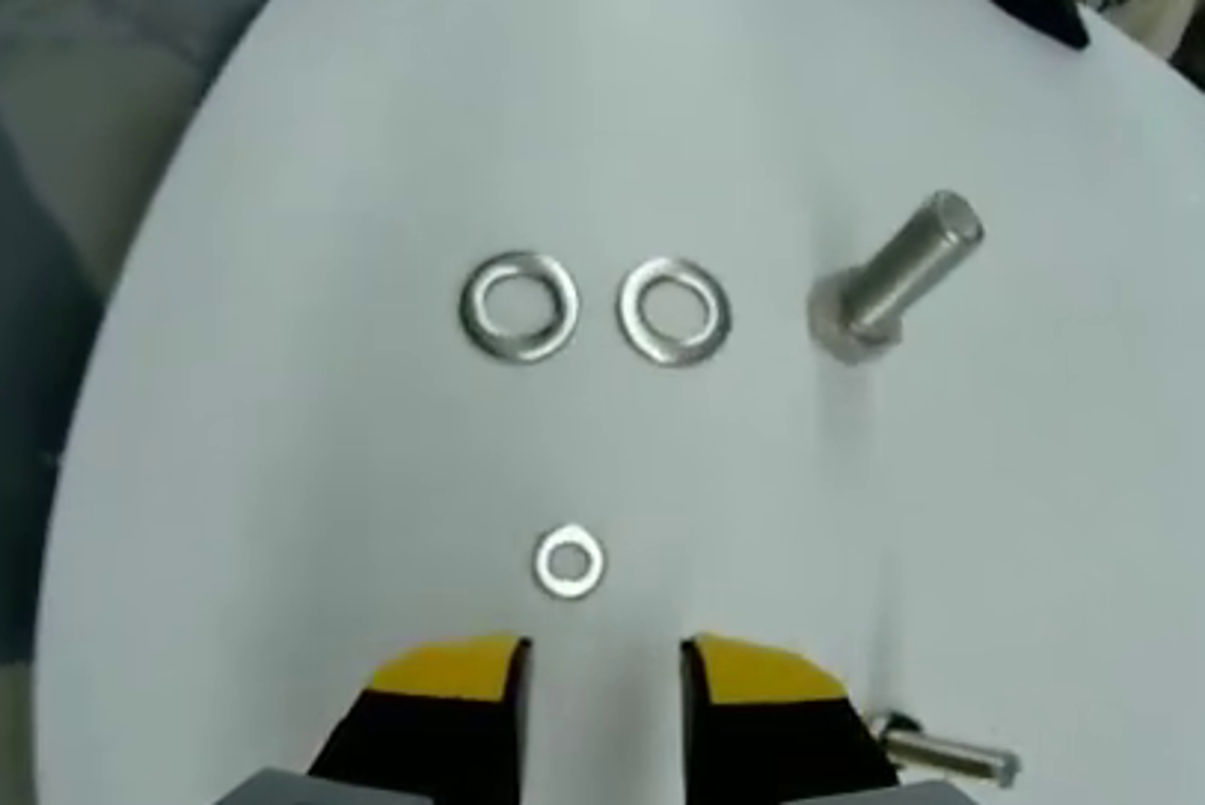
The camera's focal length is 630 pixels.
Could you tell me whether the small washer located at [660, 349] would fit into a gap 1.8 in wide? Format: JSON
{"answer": true}
